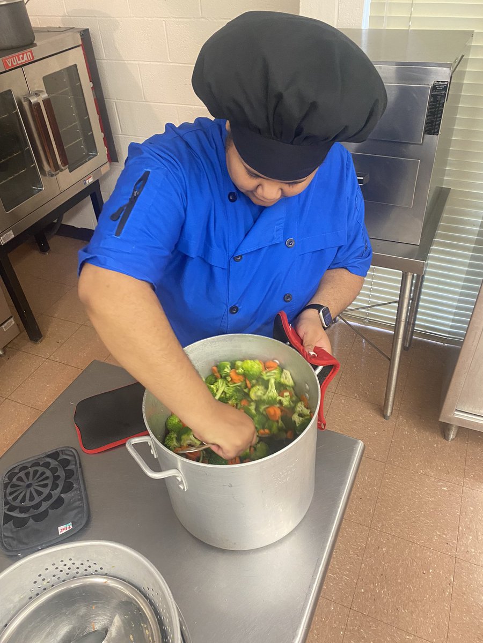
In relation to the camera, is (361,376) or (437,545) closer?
(437,545)

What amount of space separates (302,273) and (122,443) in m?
0.50

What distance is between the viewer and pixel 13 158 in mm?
2064

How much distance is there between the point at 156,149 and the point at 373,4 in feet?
4.04

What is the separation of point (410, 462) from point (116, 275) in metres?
1.50

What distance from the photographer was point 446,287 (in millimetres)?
2137

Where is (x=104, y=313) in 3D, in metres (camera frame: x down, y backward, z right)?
(-0.01, -0.67, -0.19)

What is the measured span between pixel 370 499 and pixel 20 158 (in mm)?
1990

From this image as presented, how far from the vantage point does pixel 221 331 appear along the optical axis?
104cm

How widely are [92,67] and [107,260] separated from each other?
2056mm

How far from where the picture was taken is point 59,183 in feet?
7.44

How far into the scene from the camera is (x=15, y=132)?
2.02m

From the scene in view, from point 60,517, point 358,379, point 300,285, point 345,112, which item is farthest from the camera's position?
point 358,379

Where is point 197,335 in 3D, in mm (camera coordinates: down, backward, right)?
(31, -1087, -100)

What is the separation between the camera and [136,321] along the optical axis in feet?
2.19

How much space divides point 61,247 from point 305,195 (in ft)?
8.19

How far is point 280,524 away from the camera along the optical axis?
2.37 ft

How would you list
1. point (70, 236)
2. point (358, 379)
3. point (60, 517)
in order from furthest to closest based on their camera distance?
point (70, 236) > point (358, 379) > point (60, 517)

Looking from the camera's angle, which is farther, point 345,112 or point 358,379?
point 358,379

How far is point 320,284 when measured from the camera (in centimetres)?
110

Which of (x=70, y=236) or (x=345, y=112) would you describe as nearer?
(x=345, y=112)

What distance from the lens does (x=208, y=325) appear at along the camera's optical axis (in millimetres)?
1040

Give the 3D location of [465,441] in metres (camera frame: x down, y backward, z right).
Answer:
(0.46, -1.86, 0.87)
